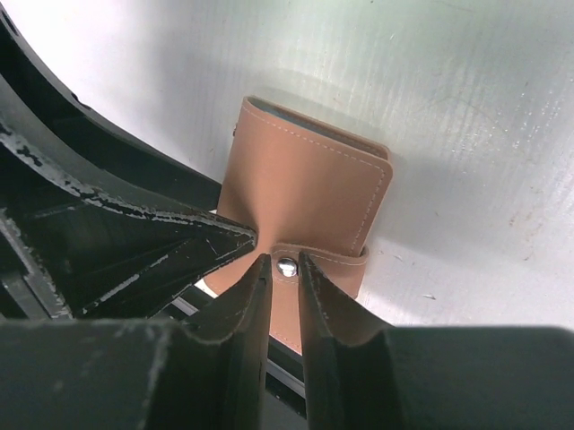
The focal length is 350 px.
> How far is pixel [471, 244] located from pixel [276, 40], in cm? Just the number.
11.5
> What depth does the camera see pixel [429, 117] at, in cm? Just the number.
12.6
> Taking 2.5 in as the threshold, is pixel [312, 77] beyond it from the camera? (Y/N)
Y.
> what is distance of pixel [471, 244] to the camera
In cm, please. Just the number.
12.9
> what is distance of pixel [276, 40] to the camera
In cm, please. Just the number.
15.0
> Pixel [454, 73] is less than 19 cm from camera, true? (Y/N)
Y.
